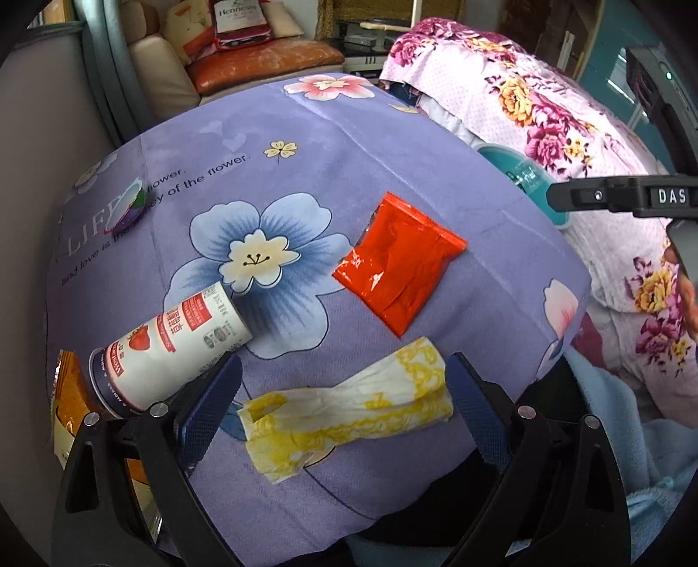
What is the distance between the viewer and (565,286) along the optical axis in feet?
0.70

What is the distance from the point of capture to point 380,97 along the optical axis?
0.36 metres

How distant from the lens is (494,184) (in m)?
0.28

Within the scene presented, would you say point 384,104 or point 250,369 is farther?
point 384,104

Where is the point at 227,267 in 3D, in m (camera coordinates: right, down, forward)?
(-0.092, -0.013, 0.205)

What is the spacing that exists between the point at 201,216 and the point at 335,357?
18.2cm

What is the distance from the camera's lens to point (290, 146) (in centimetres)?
28.8

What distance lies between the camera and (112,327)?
0.17 m

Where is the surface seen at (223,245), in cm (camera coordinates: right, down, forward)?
(-10.2, -3.3, 21.5)

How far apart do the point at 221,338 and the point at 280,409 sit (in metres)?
0.05

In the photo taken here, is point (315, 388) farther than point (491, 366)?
No

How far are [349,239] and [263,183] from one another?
11.3cm

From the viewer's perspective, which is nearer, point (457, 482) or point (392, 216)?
point (457, 482)

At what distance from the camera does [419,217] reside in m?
0.22

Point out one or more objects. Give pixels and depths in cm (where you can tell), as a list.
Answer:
- purple floral cloth (305, 144): 28.9 cm
- pink floral bed (567, 108)

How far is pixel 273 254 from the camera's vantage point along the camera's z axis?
0.700ft

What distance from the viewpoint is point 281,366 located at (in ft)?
0.56

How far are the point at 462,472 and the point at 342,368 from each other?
117 millimetres
